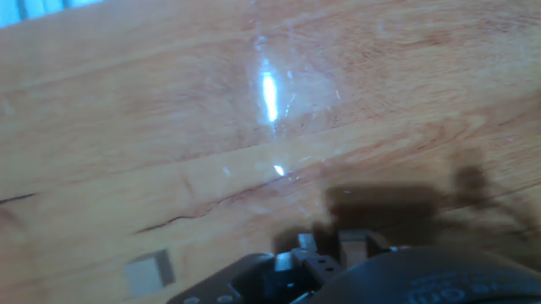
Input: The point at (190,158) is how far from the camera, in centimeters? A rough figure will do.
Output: Estimated at 36 centimeters.
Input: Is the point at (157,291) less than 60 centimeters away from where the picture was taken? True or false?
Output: true
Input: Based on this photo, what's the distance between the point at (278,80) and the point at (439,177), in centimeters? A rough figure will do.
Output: That's roughly 17 centimeters.
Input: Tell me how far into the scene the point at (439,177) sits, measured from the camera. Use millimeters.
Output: Estimated at 349 millimeters.
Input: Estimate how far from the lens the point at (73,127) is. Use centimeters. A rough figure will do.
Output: Its depth is about 37 centimeters.
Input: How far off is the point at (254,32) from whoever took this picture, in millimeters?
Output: It's about 355 millimeters away.
